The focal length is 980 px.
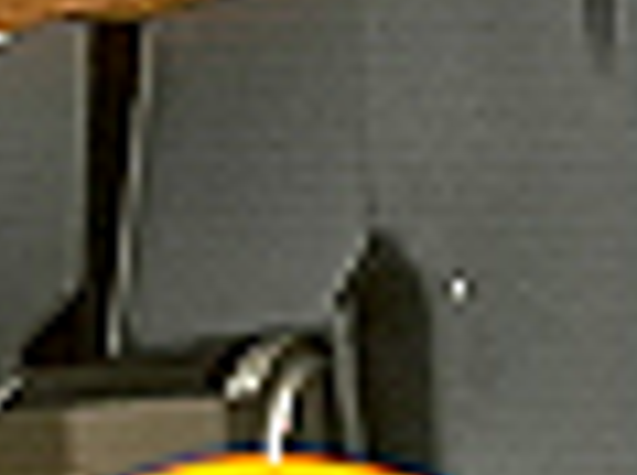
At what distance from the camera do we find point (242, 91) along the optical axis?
623 millimetres

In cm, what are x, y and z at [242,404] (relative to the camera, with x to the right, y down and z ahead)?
(-3.0, 6.9, 40.5)

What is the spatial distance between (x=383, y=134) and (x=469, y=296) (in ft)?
0.335

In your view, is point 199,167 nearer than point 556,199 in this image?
No

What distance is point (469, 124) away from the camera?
0.487 m

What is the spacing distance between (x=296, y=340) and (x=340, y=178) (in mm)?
139

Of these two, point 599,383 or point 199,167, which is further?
point 199,167

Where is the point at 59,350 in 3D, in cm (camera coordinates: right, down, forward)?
(-14.9, 6.7, 59.7)

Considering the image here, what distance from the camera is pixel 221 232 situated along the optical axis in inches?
23.54

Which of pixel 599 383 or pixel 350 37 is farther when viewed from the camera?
pixel 350 37

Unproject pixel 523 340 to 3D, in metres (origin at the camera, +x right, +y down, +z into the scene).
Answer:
(0.096, 0.048, 0.444)

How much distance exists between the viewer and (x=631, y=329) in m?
0.420

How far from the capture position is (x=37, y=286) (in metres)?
0.619

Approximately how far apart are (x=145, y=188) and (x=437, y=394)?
0.884ft

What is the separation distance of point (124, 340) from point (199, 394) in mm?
205

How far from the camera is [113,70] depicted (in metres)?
0.657

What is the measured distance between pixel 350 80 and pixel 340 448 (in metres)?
0.235

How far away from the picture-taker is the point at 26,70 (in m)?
0.669

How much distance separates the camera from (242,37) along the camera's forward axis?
63.8cm

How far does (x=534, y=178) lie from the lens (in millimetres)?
462

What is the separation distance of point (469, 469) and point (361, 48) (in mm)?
231
